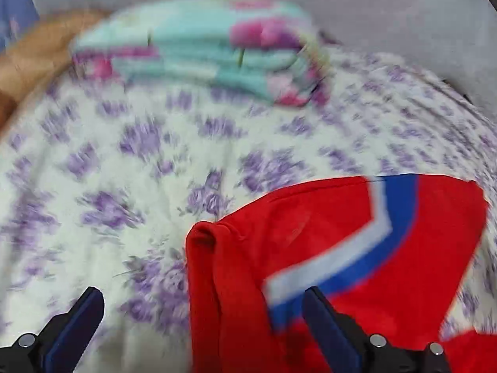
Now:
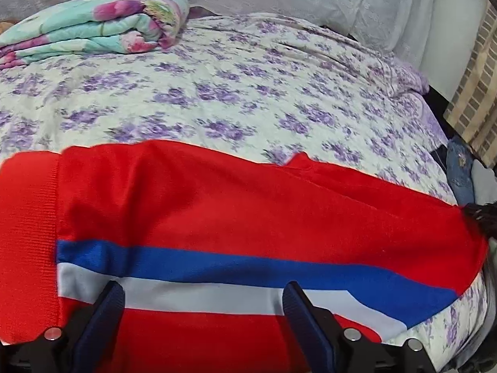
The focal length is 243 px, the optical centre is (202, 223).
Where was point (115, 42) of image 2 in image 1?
[259, 83]
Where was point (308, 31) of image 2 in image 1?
[434, 88]
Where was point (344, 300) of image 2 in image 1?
out of view
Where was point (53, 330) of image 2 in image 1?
on the gripper
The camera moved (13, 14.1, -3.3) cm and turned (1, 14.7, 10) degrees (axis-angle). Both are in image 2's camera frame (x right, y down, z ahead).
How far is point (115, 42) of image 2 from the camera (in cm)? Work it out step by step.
Match in image 1: (259, 83)
Lens distortion: too large to triangulate
Estimated depth ≈ 33.7 cm
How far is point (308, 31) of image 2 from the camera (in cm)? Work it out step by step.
Match in image 1: (434, 88)
Lens distortion: too large to triangulate
Estimated depth ≈ 54.9 cm
